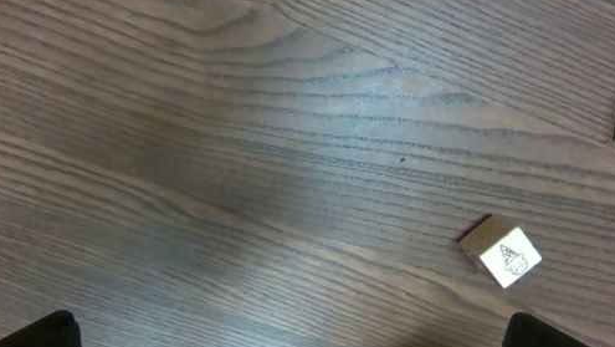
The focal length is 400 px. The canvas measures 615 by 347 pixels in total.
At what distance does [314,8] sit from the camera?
250mm

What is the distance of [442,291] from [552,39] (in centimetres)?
18.1

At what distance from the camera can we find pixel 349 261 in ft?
0.906

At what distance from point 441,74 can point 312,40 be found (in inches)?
3.36

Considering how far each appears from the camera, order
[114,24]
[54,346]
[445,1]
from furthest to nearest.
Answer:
[445,1]
[114,24]
[54,346]

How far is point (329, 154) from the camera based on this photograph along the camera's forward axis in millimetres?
264

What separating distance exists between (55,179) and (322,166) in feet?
0.560

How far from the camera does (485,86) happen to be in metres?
0.269

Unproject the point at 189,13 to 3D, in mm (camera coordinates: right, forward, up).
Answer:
(-71, 243, 96)

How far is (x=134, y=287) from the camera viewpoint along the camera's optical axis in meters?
0.262

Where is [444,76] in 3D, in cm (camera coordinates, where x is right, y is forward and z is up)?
(8.7, 26.5, 6.1)

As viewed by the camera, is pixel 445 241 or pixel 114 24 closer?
pixel 114 24

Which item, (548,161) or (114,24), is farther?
(548,161)

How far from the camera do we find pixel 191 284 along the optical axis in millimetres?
266

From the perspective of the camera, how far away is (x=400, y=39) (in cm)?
25.9

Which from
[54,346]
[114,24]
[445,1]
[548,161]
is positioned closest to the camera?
[54,346]

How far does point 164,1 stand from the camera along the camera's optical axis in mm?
240

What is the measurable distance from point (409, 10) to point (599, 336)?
0.902ft

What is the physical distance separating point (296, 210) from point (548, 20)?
7.92 inches

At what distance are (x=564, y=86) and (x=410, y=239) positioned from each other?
14.1cm

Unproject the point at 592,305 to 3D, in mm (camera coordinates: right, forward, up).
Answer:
(208, 301, -97)

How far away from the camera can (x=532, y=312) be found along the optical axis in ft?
0.972
